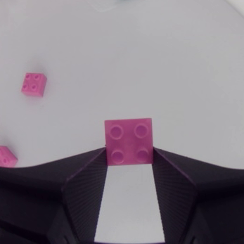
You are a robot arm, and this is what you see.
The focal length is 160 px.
(1) From this photo, how wide is the red brick at pixel (127, 140)?
Solution: 2.9 cm
(2) Depth estimate for the red brick at pixel (127, 140), please.
Solution: 9.7 cm
